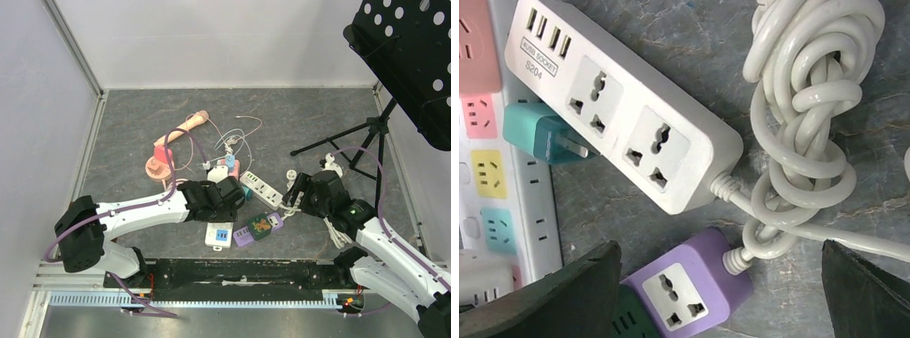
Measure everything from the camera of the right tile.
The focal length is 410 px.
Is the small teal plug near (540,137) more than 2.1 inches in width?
no
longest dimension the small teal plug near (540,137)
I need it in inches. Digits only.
2.0
